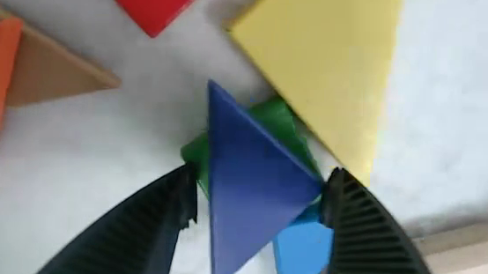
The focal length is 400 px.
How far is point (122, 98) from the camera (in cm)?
12.1
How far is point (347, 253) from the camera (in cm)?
8.6
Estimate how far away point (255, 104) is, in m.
0.125
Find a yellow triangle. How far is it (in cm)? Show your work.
Pixel: (318, 34)
Edge pixels: (241, 17), (393, 44)
Span in pixels = √((393 - 241)² + (44 - 17)²) = 154 px
Real span ≈ 4.4 cm
Distance from the camera = focal length × real span / span in pixels = 400 × 4.4 / 154 = 11.4 cm
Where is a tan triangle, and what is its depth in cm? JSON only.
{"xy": [50, 72], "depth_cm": 10.7}
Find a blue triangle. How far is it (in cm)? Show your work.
Pixel: (262, 187)
Edge pixels: (210, 185), (321, 182)
Span in pixels = √((321 - 210)² + (185 - 182)²) = 111 px
Real span ≈ 3.4 cm
Distance from the camera = focal length × real span / span in pixels = 400 × 3.4 / 111 = 12.3 cm
